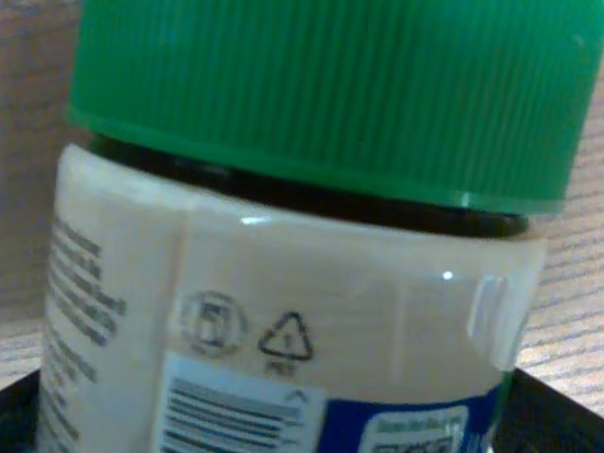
Question: Please identify which of the barcode and the surface at (73, 50) is nearest the camera. Answer in JSON.
Answer: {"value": "barcode"}

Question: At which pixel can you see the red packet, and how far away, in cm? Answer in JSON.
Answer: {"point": null, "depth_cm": null}

Question: Locate the jar and estimate the distance from the camera (cm). Answer in JSON.
Answer: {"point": [287, 328], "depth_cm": 5.4}

Question: How far does the surface at (41, 171) sit from the surface at (0, 11) in cm? Answer in JSON.
Answer: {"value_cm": 3.2}

Question: Estimate how far from the lens the surface at (62, 319) is. (in cm) Answer in JSON.
Answer: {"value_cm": 6.4}

